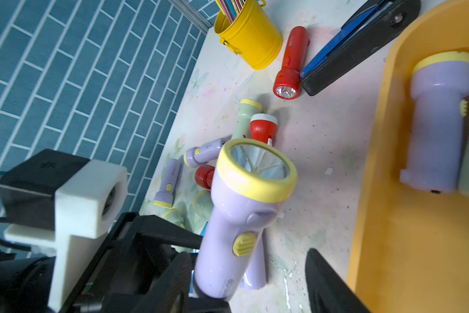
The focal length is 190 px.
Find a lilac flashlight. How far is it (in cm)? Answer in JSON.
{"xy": [438, 124], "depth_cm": 17.9}
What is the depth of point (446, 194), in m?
0.18
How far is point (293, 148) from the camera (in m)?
0.33
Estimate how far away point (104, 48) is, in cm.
60.0
